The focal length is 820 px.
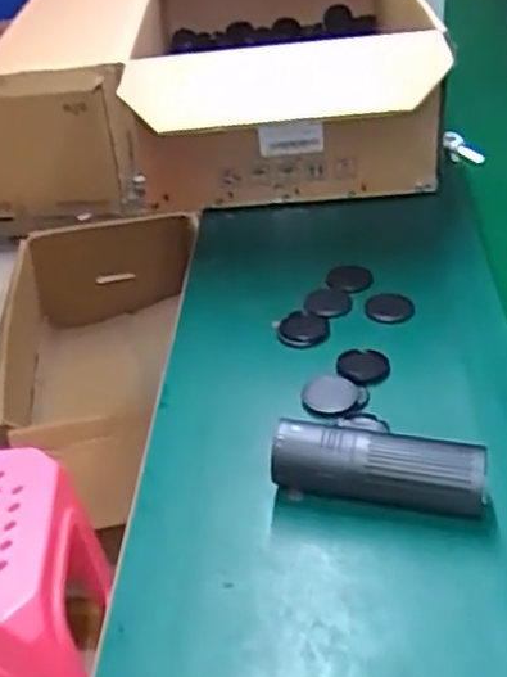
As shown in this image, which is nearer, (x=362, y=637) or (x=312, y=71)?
(x=362, y=637)

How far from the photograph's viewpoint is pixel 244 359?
2.780ft

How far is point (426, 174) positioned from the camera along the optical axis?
1.088m

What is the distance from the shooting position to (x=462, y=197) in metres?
1.085

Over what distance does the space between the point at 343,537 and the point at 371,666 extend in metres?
0.107

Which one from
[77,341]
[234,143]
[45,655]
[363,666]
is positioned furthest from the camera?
[77,341]

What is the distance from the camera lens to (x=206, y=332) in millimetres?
879

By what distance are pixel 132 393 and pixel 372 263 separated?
98.5 centimetres

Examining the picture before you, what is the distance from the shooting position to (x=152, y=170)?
3.528 feet

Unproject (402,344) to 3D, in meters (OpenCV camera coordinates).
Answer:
(0.151, 0.005, 0.860)

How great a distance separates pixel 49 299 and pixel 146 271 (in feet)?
0.850

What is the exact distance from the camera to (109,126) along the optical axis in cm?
230.4

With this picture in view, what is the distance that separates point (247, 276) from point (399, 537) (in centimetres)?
39.9

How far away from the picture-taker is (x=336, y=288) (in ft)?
3.086

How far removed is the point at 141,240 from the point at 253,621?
1371 millimetres

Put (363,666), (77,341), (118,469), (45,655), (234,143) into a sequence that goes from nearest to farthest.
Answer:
(363,666)
(45,655)
(234,143)
(118,469)
(77,341)

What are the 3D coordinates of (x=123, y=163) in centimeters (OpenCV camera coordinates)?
(-39.0, -52.6, 240.4)

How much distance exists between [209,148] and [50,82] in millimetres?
1393

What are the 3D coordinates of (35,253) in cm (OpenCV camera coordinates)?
(-52.0, -20.3, 190.1)

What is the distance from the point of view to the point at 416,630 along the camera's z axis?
0.598 m

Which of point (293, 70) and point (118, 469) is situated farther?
point (118, 469)

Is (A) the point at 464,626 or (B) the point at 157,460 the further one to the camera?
(B) the point at 157,460

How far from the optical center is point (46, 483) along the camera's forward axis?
1.110 meters
